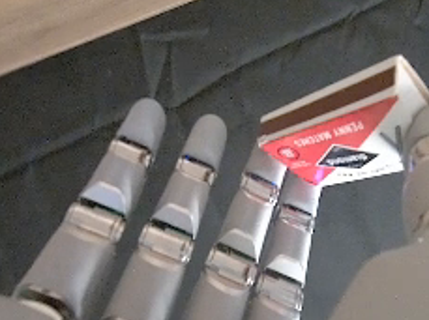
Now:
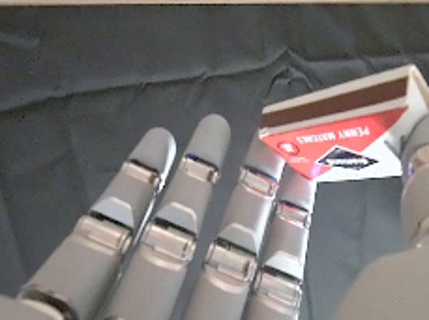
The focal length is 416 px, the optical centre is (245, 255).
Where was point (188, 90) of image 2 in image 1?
[339, 33]
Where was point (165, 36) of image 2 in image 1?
out of view
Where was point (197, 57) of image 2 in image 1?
out of view
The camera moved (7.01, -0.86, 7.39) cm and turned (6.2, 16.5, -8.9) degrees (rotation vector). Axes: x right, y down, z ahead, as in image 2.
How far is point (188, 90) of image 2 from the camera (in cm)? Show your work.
Same point in image 1: (339, 33)
Lens distortion: small, but non-square pixels can throw off triangulation
Depth by eye ~ 54.5 cm
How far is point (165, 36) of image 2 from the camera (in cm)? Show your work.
Same point in image 1: out of view, so can't triangulate
Depth by eye ~ 52.6 cm
